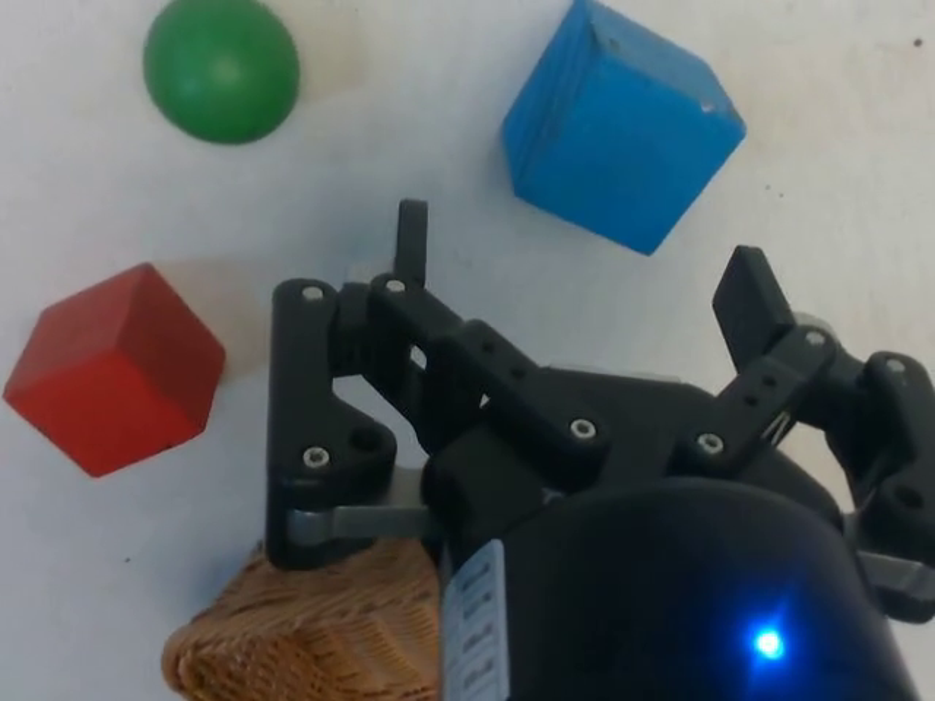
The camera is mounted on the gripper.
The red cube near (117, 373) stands 5 cm high.
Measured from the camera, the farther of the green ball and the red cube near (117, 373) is the red cube.
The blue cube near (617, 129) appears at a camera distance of 25 cm.
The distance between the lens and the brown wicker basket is 46 cm.
